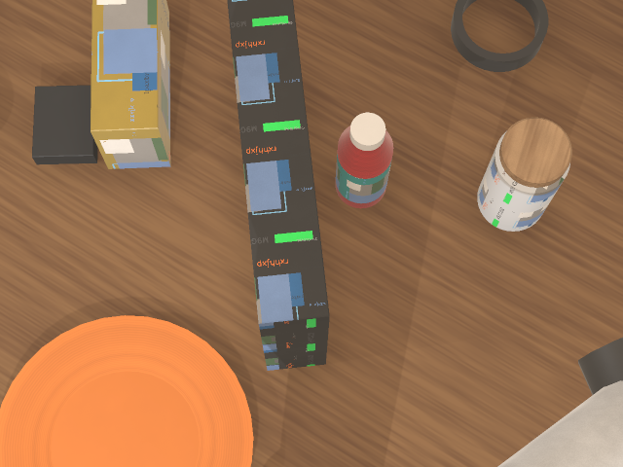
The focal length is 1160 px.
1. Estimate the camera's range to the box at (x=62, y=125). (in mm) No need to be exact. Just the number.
1106
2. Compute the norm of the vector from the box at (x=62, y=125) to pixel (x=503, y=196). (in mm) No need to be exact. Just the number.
422
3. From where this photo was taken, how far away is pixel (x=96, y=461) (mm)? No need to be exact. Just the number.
1031
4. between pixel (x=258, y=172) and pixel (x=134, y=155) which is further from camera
pixel (x=134, y=155)
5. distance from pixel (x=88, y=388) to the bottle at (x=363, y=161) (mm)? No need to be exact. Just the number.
324
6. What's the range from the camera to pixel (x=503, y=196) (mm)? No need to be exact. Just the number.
1019
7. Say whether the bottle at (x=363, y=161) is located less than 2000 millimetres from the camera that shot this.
yes
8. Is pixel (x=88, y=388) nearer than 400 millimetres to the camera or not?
no
